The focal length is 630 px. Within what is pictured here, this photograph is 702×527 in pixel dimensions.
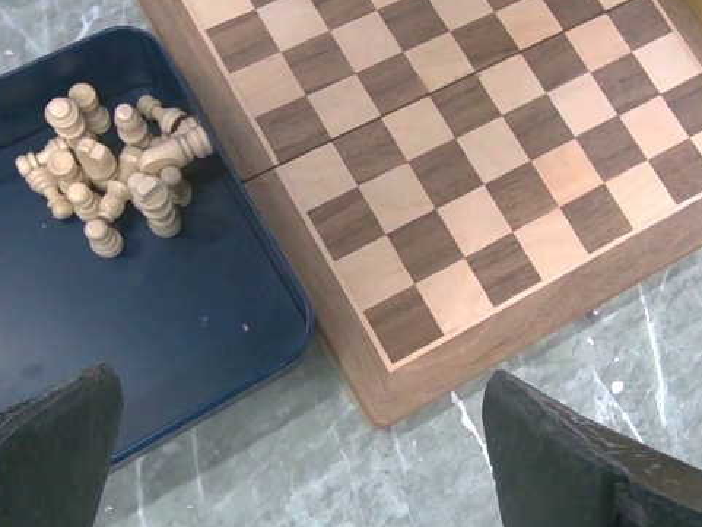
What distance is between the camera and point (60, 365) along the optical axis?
1.036 ft

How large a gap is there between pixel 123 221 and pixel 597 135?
0.875 ft

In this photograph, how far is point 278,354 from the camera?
0.328 metres

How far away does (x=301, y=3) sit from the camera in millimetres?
361

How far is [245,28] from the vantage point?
1.157 ft

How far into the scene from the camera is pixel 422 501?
0.322m

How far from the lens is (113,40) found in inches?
12.38

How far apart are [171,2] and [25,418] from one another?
30.6 cm

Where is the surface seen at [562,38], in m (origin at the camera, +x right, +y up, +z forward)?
(0.121, 0.129, 0.375)

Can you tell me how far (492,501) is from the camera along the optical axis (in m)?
0.326

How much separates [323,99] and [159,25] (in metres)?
0.099

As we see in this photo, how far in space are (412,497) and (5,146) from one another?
290mm

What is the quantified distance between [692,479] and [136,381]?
284 mm

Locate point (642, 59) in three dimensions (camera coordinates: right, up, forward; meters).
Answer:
(0.169, 0.118, 0.378)

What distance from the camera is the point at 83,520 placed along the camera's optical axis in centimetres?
12.1

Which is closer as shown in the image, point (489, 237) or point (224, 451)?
point (224, 451)

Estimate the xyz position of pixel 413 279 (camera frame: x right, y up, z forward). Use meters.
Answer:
(0.032, -0.009, 0.326)

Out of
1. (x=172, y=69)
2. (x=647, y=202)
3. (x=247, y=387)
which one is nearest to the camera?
(x=247, y=387)

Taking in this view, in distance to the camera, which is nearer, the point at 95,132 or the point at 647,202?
the point at 95,132

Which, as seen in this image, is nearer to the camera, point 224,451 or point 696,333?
point 224,451

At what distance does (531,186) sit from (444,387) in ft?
0.395

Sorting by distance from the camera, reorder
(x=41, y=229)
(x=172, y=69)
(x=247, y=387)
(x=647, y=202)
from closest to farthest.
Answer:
(x=247, y=387) → (x=172, y=69) → (x=41, y=229) → (x=647, y=202)

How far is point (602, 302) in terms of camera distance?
338 millimetres
